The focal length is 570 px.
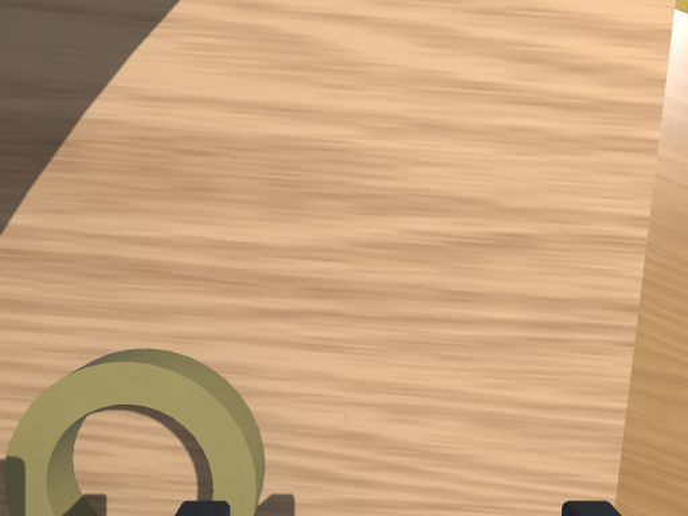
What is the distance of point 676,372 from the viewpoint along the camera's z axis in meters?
0.27

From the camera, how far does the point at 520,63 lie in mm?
258

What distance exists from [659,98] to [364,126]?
133 mm

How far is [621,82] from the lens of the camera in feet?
0.84

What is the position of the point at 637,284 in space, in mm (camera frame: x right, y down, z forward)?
(137, 12, 265)

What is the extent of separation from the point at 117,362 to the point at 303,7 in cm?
17.9

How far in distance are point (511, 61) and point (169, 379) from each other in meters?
0.21

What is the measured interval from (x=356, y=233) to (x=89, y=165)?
130 millimetres

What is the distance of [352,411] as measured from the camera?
0.27 meters

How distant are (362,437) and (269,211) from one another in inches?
4.62

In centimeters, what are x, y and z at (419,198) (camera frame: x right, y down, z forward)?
(3.5, -2.8, 26.4)

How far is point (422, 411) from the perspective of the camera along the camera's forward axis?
0.27 meters

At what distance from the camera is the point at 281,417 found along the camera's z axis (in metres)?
0.28

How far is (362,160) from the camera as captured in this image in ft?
0.86

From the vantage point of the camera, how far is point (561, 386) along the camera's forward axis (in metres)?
0.27

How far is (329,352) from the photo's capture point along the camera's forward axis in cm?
27.2

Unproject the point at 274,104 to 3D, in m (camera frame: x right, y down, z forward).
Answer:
(-0.032, -0.071, 0.262)

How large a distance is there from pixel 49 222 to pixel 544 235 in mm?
234
